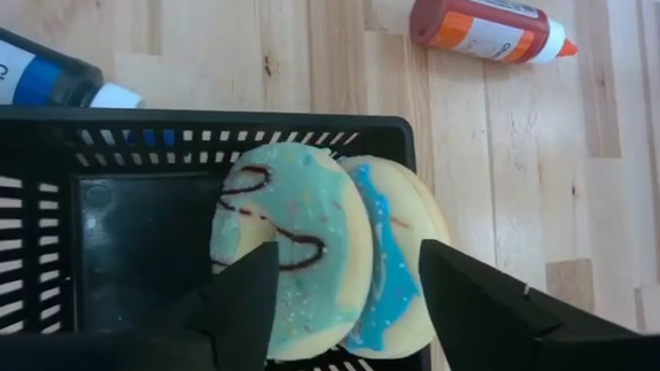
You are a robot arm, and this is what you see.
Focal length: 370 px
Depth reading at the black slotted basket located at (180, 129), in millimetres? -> 139 millimetres
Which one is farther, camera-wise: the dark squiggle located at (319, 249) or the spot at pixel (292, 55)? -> the spot at pixel (292, 55)
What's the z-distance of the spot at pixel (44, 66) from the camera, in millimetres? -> 138 millimetres
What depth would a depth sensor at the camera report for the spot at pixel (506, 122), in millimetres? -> 262 millimetres
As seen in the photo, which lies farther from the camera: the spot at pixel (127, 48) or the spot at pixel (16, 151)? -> the spot at pixel (127, 48)
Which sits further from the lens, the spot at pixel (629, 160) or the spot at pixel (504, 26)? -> the spot at pixel (629, 160)
